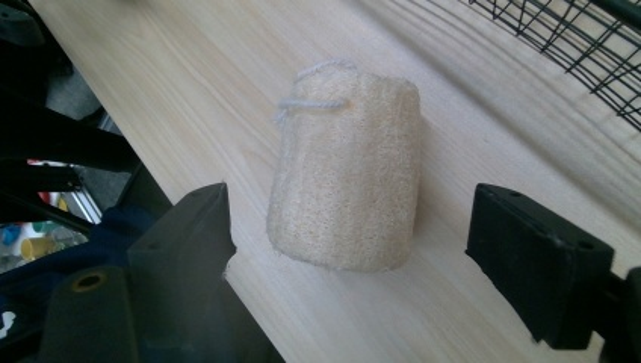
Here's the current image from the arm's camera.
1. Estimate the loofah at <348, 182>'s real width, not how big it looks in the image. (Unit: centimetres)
I'd put it at 5.9 cm.
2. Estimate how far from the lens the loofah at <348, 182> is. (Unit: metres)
About 0.124 m from the camera.
